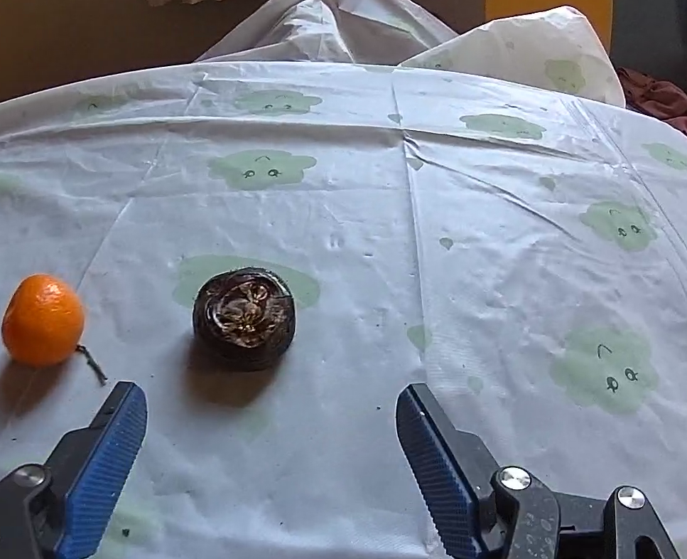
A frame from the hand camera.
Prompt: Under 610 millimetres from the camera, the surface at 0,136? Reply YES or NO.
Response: YES.

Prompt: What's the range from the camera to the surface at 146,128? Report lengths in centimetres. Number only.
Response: 29.5

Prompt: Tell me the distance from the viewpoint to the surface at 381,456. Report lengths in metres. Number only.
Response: 0.145

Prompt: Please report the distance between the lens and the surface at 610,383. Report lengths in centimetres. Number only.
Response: 16.7

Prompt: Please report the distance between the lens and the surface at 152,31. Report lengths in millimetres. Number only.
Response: 1012

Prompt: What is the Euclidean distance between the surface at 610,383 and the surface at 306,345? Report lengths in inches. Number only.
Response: 5.5

